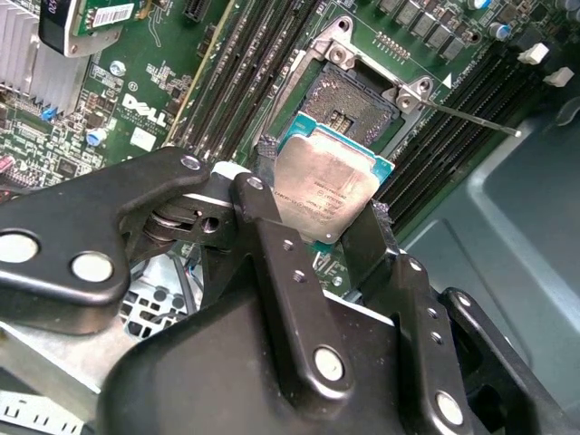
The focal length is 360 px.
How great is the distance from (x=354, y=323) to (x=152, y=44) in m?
0.180

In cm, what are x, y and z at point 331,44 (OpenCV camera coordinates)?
(2.2, -8.9, 18.7)

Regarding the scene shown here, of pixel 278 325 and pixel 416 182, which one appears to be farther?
pixel 416 182

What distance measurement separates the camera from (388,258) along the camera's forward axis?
0.125 m

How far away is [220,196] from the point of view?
10.5 centimetres

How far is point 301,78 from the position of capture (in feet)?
0.647

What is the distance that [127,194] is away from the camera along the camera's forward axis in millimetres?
79

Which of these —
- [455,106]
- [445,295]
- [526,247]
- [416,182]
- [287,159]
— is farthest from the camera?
[416,182]

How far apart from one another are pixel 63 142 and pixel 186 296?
123 mm

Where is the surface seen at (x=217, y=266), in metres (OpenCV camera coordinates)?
(-0.021, 0.015, 0.106)

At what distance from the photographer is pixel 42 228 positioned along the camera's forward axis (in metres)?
0.060

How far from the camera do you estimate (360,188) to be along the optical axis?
143 mm

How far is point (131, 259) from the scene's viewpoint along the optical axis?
3.71 inches

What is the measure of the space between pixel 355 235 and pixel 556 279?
9.2 centimetres

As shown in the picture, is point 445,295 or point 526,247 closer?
point 445,295

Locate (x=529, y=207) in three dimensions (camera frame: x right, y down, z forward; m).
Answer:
(0.126, -0.004, 0.186)

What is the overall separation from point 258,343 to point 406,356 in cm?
3.5

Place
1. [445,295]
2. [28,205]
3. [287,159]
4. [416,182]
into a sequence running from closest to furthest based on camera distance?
[28,205]
[445,295]
[287,159]
[416,182]

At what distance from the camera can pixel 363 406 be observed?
0.213 feet

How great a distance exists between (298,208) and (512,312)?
0.365 ft

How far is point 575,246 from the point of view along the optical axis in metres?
0.156

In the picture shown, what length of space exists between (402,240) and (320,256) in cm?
6.0
